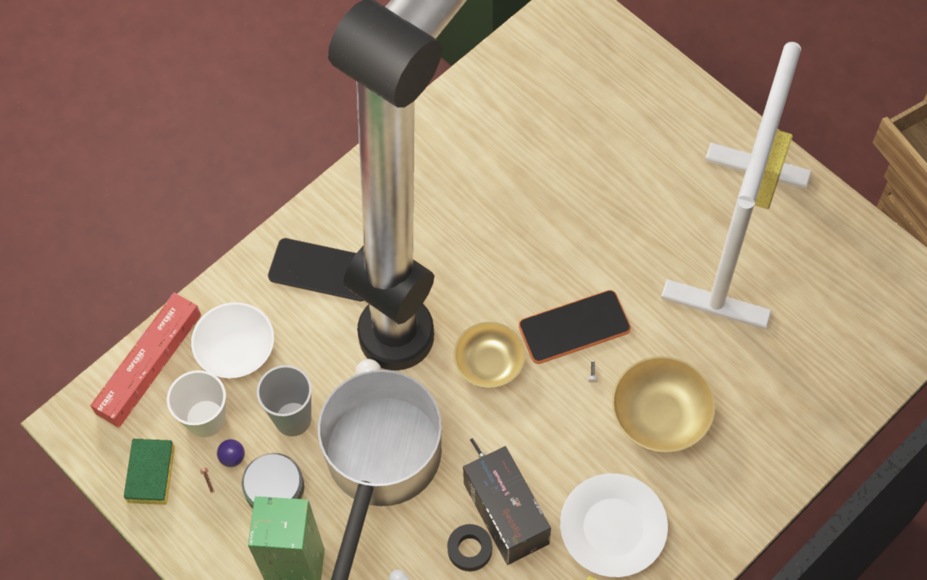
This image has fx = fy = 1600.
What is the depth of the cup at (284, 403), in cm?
234.2
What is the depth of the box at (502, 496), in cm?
217.8
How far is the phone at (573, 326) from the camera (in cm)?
240.0
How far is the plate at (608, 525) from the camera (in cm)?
219.8
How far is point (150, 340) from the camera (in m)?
2.322
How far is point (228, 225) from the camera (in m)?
3.430
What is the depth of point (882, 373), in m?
2.320
